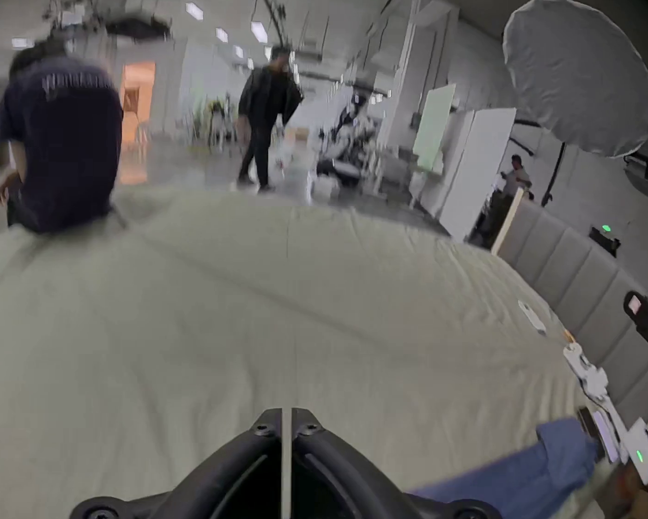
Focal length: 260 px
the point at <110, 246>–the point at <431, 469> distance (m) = 0.663
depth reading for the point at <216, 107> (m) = 5.335
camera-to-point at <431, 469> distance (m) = 0.230
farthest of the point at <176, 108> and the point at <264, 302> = point at <176, 108>
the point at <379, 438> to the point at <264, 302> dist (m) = 0.263
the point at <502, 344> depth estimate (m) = 0.523
